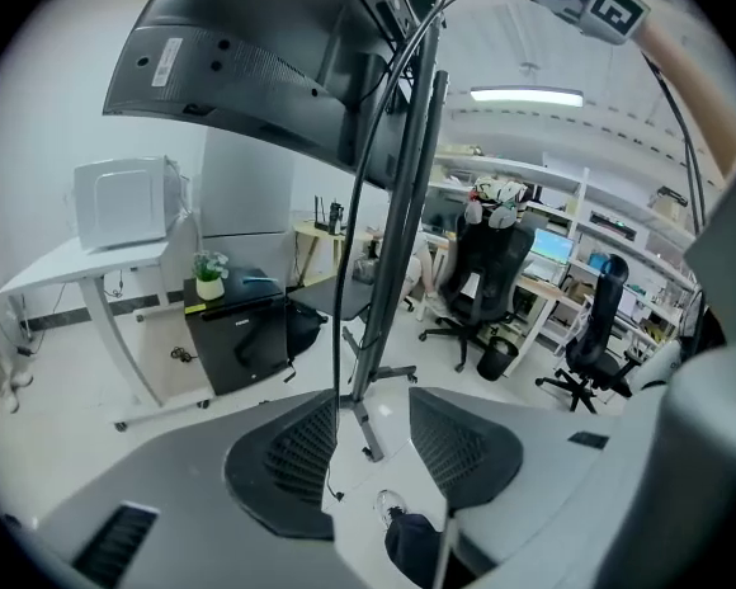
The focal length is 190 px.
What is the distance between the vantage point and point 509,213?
2.682 ft

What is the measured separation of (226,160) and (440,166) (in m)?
2.76

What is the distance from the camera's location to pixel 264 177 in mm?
880

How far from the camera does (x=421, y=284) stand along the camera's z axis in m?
1.62

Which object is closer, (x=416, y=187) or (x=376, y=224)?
(x=416, y=187)

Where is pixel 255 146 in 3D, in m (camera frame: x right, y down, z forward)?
(-0.582, -0.758, 0.754)

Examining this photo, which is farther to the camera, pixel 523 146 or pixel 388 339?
pixel 523 146

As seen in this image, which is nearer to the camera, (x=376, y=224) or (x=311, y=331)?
(x=311, y=331)

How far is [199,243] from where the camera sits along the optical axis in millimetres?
772

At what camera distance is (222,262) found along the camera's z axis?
0.66m

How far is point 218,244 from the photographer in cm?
84.7

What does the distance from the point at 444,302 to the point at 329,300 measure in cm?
108.1

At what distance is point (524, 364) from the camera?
144.6cm

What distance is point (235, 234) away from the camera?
89.8 cm

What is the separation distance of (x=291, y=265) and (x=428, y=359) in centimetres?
132.9

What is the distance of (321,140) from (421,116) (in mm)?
300

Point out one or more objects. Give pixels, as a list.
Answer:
- screen stand (407,224)

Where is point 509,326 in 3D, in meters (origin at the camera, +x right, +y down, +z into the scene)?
(1.339, 0.313, 1.554)
